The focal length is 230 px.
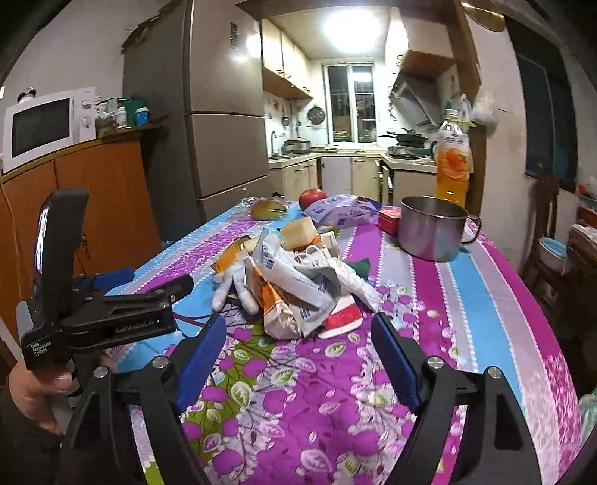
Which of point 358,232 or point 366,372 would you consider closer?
point 366,372

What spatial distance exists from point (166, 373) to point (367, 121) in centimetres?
373.8

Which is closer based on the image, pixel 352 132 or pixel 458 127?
pixel 458 127

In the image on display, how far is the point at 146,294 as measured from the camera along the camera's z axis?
13.3cm

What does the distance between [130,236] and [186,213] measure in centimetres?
26.9

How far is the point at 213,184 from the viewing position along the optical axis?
870mm

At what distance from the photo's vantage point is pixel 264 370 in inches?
8.24

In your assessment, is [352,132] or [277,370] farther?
[352,132]

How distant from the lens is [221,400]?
0.176 metres

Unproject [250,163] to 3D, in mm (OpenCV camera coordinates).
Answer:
(-241, -458, 1078)

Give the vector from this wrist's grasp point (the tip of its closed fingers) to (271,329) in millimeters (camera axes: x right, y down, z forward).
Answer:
(-28, 39, 94)

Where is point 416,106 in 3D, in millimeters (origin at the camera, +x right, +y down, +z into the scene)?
(1262, -1571, 1811)

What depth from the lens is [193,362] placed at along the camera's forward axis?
73mm

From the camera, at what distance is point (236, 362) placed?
0.218 metres

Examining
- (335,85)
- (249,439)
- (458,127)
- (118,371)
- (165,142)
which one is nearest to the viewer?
(249,439)

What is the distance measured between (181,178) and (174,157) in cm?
10.1

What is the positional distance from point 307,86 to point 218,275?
3184 mm

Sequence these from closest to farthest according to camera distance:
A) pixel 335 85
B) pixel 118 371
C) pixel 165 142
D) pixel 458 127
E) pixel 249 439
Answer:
pixel 249 439 < pixel 118 371 < pixel 458 127 < pixel 165 142 < pixel 335 85

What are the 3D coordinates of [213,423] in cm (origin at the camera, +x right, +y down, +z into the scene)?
(-7.5, 15.1, 15.3)

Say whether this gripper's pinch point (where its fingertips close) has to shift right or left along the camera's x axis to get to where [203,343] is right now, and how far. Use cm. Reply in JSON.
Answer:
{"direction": "left", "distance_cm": 4.0}

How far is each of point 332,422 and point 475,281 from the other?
32.2cm

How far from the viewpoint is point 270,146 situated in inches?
100.17

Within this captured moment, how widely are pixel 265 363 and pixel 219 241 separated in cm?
35.1

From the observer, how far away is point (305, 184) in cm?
222.7

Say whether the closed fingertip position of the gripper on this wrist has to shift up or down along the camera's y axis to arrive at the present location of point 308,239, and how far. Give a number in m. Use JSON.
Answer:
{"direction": "up", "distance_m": 0.058}

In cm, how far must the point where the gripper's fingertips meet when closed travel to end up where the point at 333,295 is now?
10.9

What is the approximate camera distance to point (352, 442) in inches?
5.30
